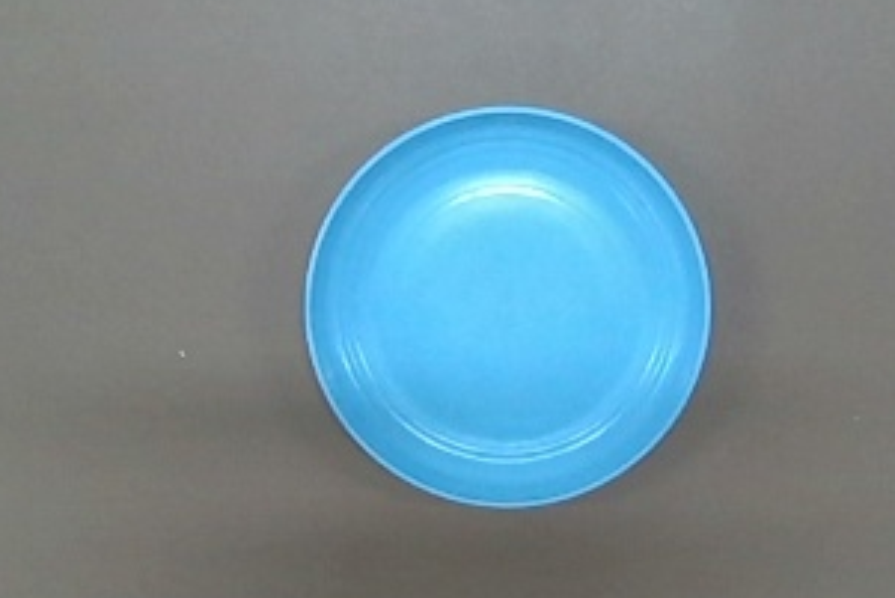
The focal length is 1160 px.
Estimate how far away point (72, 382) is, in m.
0.593
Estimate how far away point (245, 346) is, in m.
0.589
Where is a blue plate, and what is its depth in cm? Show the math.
Location: (509, 290)
Edges: (365, 449), (649, 165)
Span in the image = √((649 − 365)² + (449 − 165)²) = 402 px
True span ≈ 19.6 cm
Distance = focal length × true span ÷ span in the image = 1160 × 19.6 ÷ 402 = 56.6 cm
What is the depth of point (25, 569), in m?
0.610
